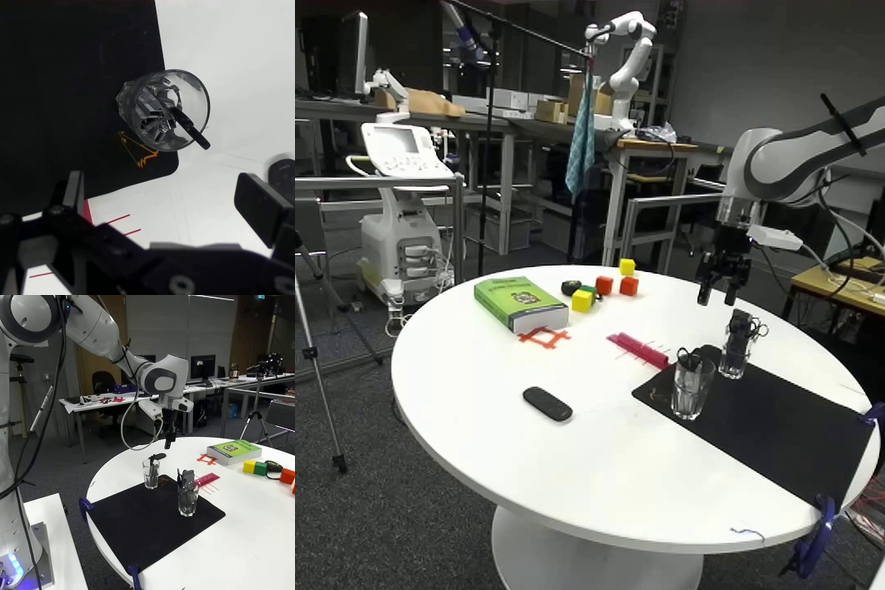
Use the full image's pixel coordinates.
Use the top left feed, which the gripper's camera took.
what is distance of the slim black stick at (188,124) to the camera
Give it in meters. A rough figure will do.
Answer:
0.29 meters
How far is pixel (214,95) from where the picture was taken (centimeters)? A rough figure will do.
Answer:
44 centimeters
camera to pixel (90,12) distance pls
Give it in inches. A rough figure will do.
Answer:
14 inches
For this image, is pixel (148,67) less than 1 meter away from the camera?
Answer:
yes
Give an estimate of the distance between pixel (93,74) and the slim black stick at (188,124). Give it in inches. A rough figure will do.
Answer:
6 inches
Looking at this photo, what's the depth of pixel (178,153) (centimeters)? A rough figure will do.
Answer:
45 centimeters
